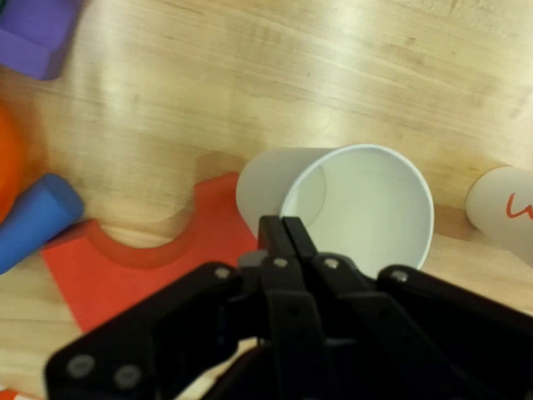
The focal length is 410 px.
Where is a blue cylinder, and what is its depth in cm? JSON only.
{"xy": [24, 225], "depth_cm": 27.1}
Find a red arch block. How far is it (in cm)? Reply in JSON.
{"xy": [121, 278], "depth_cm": 29.3}
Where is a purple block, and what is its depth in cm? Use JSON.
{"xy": [27, 39], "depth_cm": 24.0}
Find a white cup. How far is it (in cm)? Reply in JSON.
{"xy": [371, 195], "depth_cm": 22.3}
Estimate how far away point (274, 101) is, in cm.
29.5
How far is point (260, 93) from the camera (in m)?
0.292
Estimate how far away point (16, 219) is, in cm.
27.1
